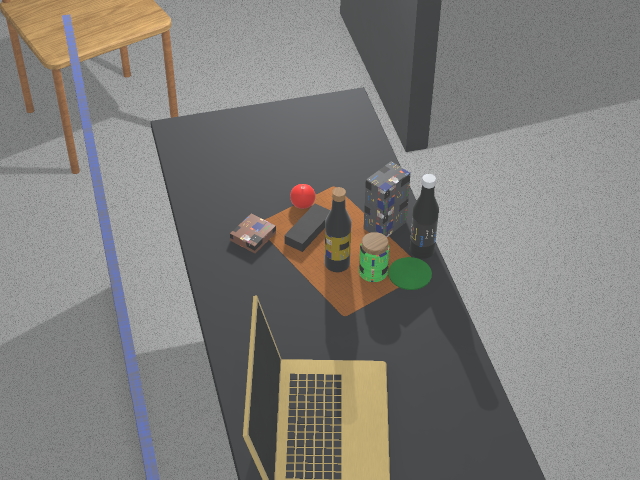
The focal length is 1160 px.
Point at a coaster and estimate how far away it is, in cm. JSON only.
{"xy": [409, 273], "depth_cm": 272.5}
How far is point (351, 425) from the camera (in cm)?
241.2
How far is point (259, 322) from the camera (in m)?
2.38
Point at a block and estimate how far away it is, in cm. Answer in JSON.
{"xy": [307, 228], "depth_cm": 279.3}
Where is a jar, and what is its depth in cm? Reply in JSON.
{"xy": [374, 257], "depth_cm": 264.4}
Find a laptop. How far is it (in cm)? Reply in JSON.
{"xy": [314, 414], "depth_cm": 243.1}
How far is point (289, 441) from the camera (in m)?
2.38
